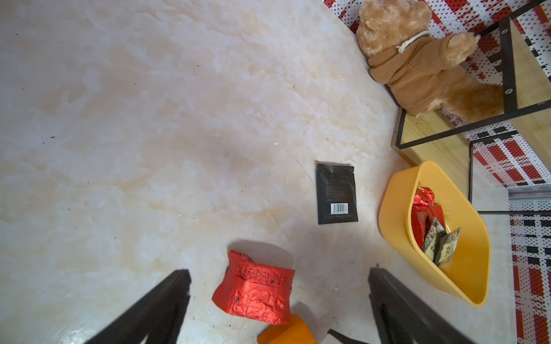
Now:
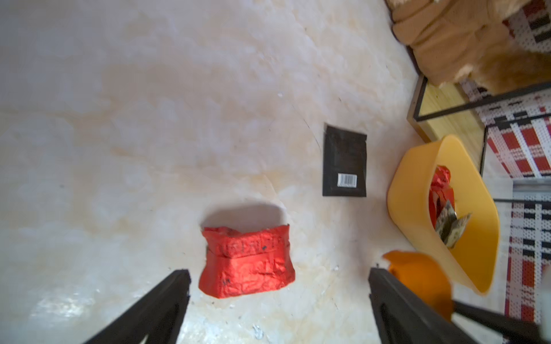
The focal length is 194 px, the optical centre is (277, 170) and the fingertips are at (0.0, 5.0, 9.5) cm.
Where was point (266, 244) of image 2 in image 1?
[274, 279]
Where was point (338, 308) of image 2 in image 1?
[341, 326]
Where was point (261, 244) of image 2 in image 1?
[271, 278]
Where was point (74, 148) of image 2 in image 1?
[123, 207]
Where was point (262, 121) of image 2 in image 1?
[262, 167]
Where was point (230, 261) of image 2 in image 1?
[245, 283]
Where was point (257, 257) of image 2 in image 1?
[265, 288]
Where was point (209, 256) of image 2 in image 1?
[227, 274]
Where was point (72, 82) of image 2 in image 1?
[121, 159]
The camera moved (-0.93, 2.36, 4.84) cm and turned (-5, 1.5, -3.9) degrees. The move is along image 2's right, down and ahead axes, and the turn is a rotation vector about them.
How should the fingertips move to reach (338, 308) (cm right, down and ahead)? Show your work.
In image 1: (341, 326)
Lens distortion: small
Without the rotation = (341, 326) rotated by (5, -1.5, 3.9) degrees = (322, 302)
Disparity in x = 322 - 338 = -16 px
Pixels from centre = 322 - 277 = 45 px
Depth = (focal length * move right - pixels from centre * move ahead) / disparity = (194 * (-0.93) - 45 * 4.84) / (-16) = (-180.42 - 217.8) / (-16) = -398.22 / (-16) = 24.9 cm
Right of the camera: about 7.9 cm
Down from the camera: about 16.7 cm
From the fingertips = (right, down, depth) - fingertips = (7.9, 16.7, 24.9) - (0.0, 5.0, 9.5) = (7.9, 11.7, 15.4) cm
Would the fingertips close on that exact spot? no
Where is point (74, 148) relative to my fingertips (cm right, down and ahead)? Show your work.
In image 1: (123, 207)
Lens distortion: small
Without the rotation = (123, 207) rotated by (5, -1.5, 3.9) degrees = (115, 180)
Disparity in x = 115 - 74 = 41 px
Pixels from centre = 115 - 277 = -162 px
Depth = (focal length * move right - pixels from centre * move ahead) / disparity = (194 * (-0.93) - (-162) * 4.84) / 41 = (-180.42 - (-784.08)) / 41 = 603.66 / 41 = 14.7 cm
Right of the camera: about -15.5 cm
Down from the camera: about -1.5 cm
From the fingertips = (right, down, depth) - fingertips = (-15.5, -1.5, 14.7) - (0.0, 5.0, 9.5) = (-15.5, -6.5, 5.2) cm
Would the fingertips close on that exact spot? no
